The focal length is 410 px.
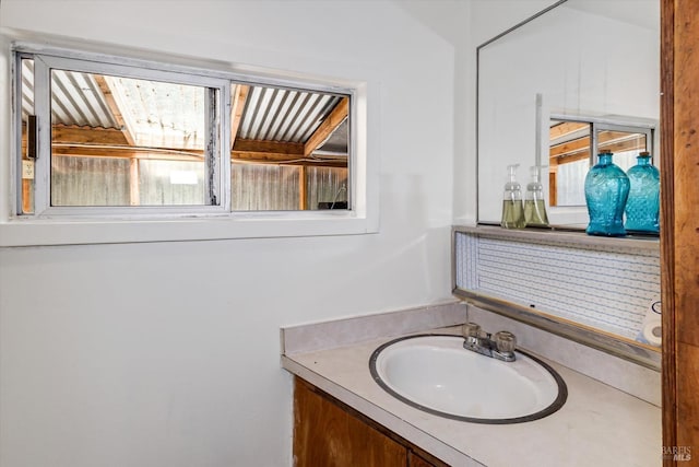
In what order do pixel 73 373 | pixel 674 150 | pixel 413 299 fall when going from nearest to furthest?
1. pixel 674 150
2. pixel 73 373
3. pixel 413 299

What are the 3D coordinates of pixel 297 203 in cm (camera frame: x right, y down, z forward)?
(-19, -11, 151)

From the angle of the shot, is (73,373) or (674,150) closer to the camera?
(674,150)

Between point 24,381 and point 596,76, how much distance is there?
178 centimetres

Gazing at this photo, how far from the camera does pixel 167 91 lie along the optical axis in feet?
4.27

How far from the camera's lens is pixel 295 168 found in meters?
1.51

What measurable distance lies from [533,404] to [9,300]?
4.61ft

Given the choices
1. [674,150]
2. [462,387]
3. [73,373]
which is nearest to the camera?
[674,150]

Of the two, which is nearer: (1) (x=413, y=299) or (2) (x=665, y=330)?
(2) (x=665, y=330)

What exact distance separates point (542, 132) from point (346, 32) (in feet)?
2.47

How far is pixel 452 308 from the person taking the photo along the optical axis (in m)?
1.68

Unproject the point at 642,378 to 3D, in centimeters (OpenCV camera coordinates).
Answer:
(77, 38, 108)

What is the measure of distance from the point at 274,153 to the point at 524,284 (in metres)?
1.01

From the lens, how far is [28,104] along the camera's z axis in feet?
3.71

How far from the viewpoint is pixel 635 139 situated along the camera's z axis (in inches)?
43.1

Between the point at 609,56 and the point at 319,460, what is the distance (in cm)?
145

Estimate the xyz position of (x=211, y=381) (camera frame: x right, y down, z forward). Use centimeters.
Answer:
(-43, 45, 127)

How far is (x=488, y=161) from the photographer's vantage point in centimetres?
161

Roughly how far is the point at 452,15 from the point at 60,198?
1.53m

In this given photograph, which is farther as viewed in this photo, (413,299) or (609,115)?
(413,299)

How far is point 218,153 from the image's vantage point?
136 cm

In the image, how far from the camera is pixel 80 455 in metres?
1.12

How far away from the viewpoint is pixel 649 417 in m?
1.00
